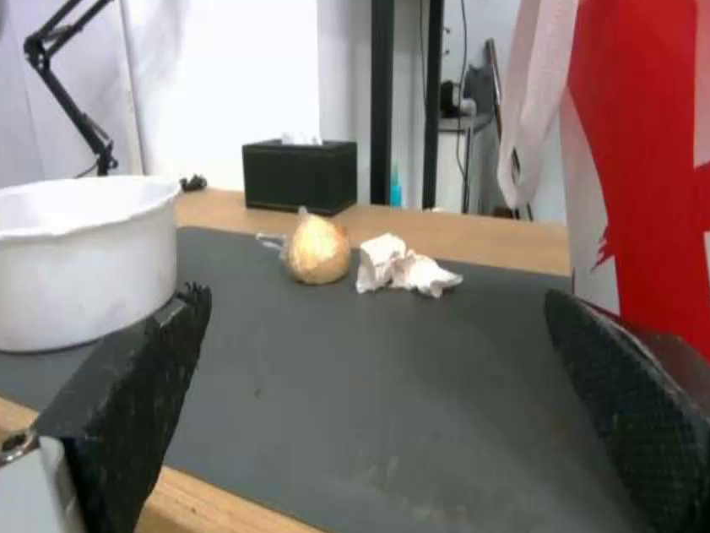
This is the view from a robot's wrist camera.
The estimated length of the black tissue box is 227 millimeters.
The black tissue box sits 780 millimeters from the camera.
